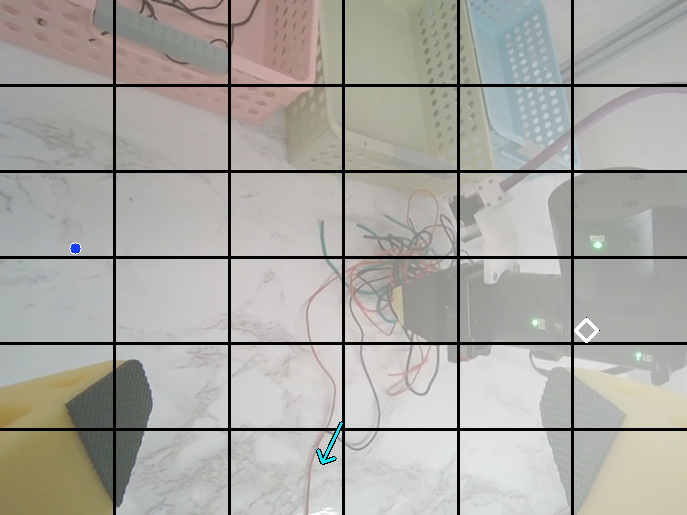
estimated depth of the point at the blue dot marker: 0.27 m
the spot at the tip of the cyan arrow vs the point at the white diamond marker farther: the spot at the tip of the cyan arrow
